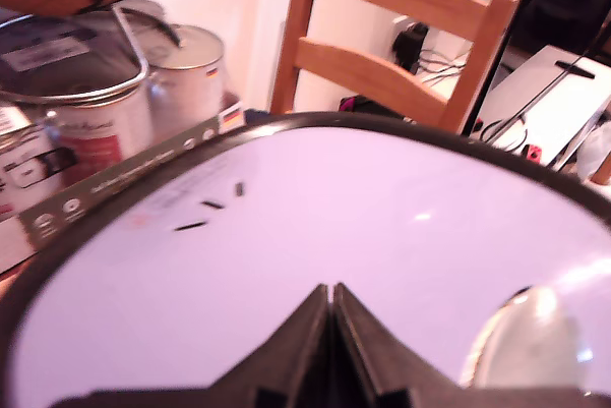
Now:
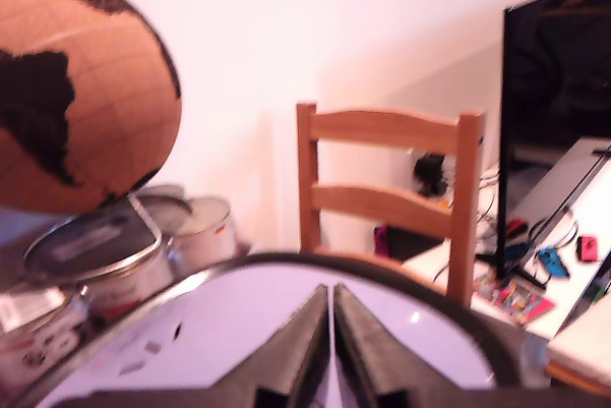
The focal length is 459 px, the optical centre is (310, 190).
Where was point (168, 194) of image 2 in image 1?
[145, 12]
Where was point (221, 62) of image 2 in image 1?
out of view
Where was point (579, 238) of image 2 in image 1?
[527, 146]
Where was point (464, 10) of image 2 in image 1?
out of view
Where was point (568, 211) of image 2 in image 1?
[522, 117]
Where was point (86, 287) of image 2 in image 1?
[54, 111]
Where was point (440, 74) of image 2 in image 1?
out of view
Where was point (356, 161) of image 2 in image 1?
[342, 20]
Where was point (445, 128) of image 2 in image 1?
[473, 7]
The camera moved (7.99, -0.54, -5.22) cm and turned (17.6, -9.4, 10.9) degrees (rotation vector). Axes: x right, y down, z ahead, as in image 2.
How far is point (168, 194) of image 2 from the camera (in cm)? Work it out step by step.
Match in image 1: (145, 12)
Lens distortion: small
Without the rotation = (145, 12) rotated by (-17.6, 9.4, -10.9) degrees = (218, 189)
Disparity in x = 218 - 168 = 50 px
Pixels from centre = 218 - 310 = -92 px
Depth = (focal length × move right - pixels from centre × move ahead) / disparity = (459 × 7.99 - (-92) × (-5.22)) / 50 = (3667.41 - 480.24) / 50 = 3187.17 / 50 = 63.7 cm
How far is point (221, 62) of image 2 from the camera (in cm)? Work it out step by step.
Match in image 1: out of view, so can't triangulate
Estimated depth ≈ 74.5 cm
